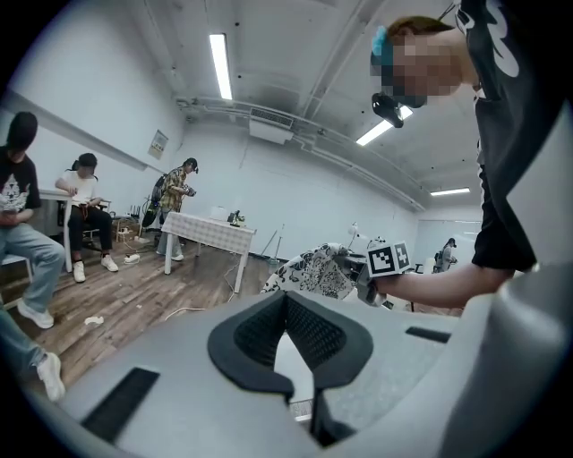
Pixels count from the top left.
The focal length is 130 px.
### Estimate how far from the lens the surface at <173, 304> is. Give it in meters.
0.908

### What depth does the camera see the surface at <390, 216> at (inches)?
156.0

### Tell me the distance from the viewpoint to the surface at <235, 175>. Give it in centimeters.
308.8

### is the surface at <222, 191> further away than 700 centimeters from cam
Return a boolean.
False

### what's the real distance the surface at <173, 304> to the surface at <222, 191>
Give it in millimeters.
2671

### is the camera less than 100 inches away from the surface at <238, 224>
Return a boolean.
True

